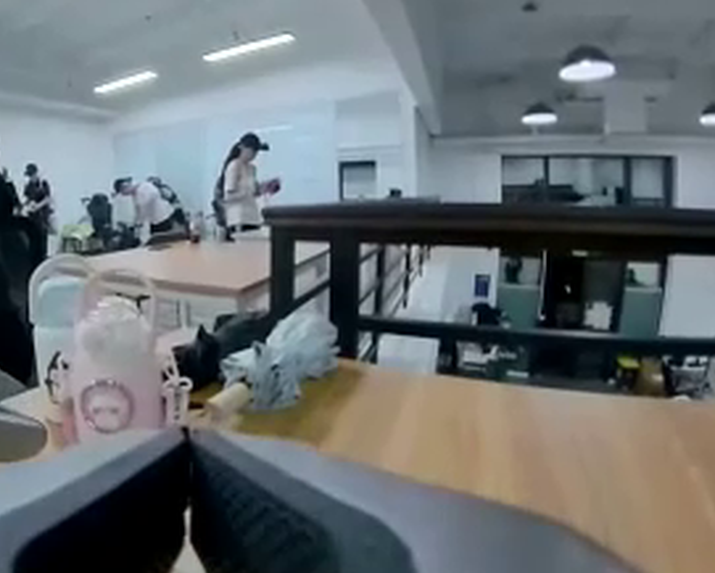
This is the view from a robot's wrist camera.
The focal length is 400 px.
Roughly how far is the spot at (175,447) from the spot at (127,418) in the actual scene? 0.31 metres.
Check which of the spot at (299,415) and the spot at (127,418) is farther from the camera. The spot at (299,415).
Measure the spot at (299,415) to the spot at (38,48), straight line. 6.53 metres.
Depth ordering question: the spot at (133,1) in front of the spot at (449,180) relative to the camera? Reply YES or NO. YES.
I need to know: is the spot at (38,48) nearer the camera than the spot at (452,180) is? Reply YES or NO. YES.
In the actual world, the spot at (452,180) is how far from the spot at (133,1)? 5.53 metres.
